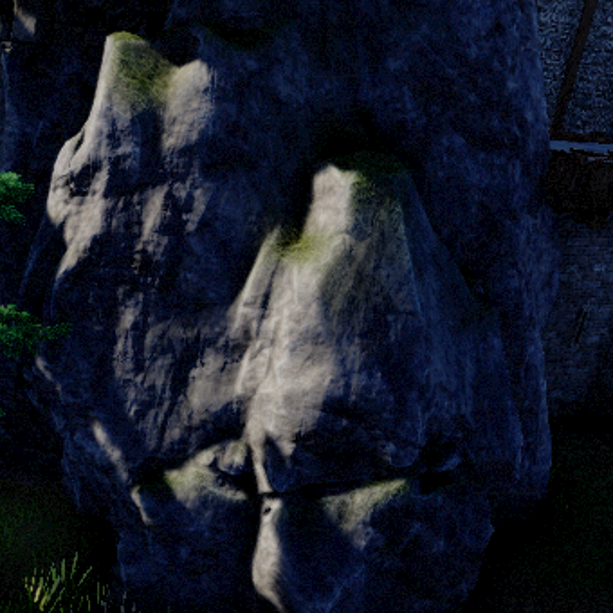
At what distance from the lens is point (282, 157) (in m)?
8.37

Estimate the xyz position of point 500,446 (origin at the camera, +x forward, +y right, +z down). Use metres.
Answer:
(9.01, 2.84, 2.12)

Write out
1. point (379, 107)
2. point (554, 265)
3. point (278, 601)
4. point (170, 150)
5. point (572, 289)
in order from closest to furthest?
1. point (278, 601)
2. point (170, 150)
3. point (379, 107)
4. point (554, 265)
5. point (572, 289)

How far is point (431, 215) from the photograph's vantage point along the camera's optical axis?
943 centimetres

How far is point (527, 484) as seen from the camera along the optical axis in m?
10.6

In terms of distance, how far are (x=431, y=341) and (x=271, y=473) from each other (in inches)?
109

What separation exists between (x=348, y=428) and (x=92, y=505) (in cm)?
412

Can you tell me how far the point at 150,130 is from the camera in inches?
320

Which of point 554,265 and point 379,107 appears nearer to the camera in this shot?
point 379,107

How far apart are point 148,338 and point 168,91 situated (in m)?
3.60

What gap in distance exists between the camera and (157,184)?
806cm

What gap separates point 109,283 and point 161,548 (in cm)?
377

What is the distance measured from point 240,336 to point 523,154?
6174 millimetres

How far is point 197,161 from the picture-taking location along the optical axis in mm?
8079

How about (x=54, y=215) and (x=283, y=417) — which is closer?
(x=283, y=417)

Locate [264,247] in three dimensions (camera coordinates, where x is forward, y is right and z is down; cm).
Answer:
(813, -64, -81)

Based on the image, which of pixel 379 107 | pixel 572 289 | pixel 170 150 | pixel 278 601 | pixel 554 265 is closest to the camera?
pixel 278 601

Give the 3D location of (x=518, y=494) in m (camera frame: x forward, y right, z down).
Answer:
(10.42, 3.58, 3.29)

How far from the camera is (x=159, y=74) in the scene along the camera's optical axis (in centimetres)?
845

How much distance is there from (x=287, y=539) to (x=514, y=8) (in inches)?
370

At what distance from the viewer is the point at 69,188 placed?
819 cm

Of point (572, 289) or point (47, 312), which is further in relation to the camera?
point (572, 289)

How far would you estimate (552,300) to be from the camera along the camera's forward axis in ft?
38.2
